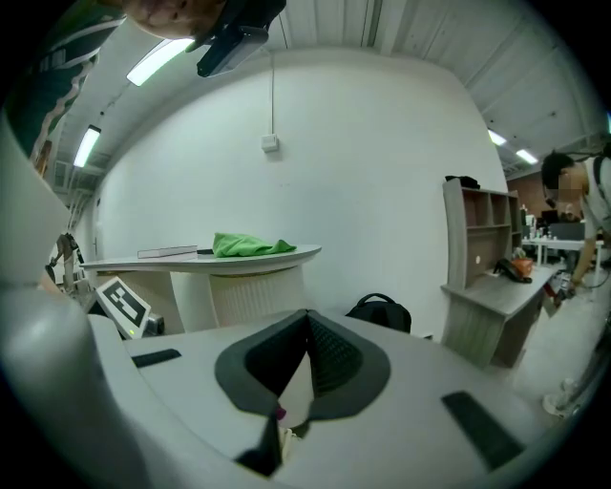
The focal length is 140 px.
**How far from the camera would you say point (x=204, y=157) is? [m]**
Approximately 0.747 meters

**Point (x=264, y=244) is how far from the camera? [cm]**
Approximately 28.2 centimeters

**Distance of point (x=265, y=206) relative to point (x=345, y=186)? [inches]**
Approximately 16.4 inches

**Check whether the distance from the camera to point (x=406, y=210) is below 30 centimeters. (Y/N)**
N

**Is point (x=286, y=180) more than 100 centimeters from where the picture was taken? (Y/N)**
N

